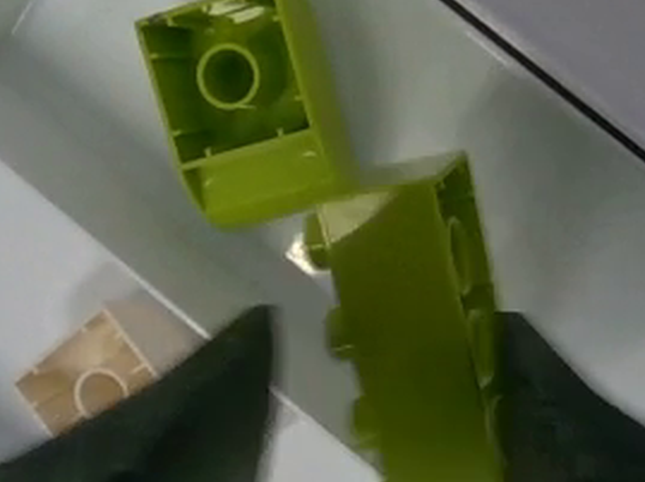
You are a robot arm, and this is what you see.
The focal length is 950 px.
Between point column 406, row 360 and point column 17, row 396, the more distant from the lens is point column 17, row 396.
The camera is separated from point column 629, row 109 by 19.4 cm.
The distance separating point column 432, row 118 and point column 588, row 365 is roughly 6.4 cm.
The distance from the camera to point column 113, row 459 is 9.0 cm.
